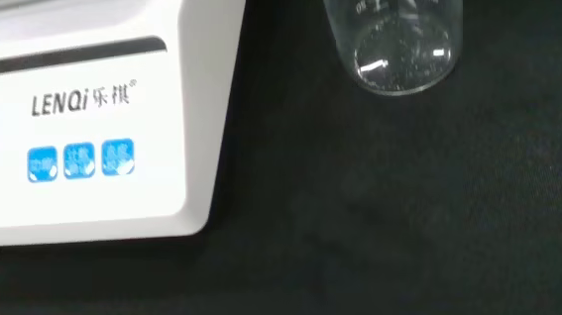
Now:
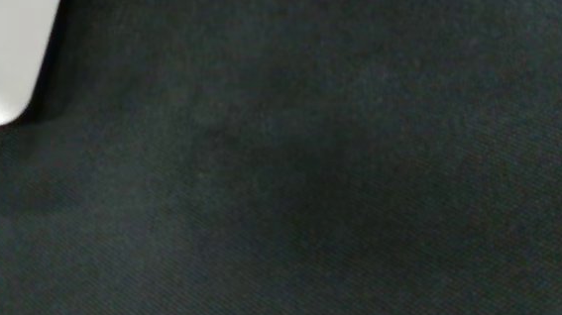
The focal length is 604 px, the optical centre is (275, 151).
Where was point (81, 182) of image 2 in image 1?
[243, 272]
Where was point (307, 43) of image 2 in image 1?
[394, 187]
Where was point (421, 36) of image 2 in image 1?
[470, 189]
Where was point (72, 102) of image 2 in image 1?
[231, 216]
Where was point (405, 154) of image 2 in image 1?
[463, 266]
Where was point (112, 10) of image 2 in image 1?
[254, 152]
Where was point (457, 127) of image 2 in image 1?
[495, 251]
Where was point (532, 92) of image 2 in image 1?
[541, 232]
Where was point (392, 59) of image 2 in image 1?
[451, 203]
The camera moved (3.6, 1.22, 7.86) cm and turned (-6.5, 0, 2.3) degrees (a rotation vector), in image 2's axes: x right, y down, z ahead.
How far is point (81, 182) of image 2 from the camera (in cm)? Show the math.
In image 1: (243, 272)
Lens distortion: small
Corrected for the turn = (243, 272) rotated by (6.5, 0, -2.3) degrees = (247, 203)
Shift in x = 247 - 81 = 166 px
Pixels from centre = 247 - 275 = -28 px
Depth = (focal length · move right - pixels from centre · move ahead) / shift = (604 · 3.6 - (-28) · 7.86) / 166 = (2174.4 - (-220.08)) / 166 = 2394.48 / 166 = 14.4 cm
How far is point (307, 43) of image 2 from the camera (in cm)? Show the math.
In image 1: (394, 187)
Lens distortion: small
Corrected for the turn = (394, 187) rotated by (6.5, 0, -2.3) degrees = (394, 114)
Shift in x = 394 - 307 = 87 px
Pixels from centre = 394 - 275 = 119 px
Depth = (focal length · move right - pixels from centre · move ahead) / shift = (604 · 3.6 - 119 · 7.86) / 87 = (2174.4 - 935.34) / 87 = 1239.06 / 87 = 14.2 cm
